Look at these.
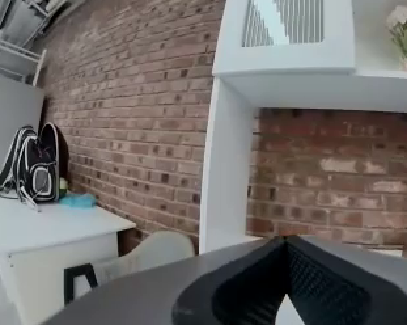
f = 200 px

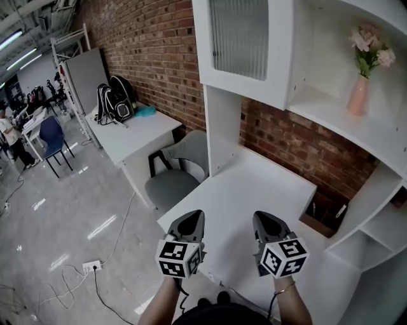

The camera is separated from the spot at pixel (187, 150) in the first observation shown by 84.9cm.
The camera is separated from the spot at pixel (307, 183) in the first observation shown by 58.0cm.
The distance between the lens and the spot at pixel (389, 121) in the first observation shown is 42.6cm.
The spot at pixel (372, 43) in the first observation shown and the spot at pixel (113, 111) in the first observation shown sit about 128.3cm from each other.
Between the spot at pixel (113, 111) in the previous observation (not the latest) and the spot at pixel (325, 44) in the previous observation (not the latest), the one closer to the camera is the spot at pixel (325, 44) in the previous observation (not the latest).
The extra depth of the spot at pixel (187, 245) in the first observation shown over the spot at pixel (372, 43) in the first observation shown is 34.6cm.
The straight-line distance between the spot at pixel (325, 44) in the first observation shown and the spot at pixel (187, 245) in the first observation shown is 75.6cm.
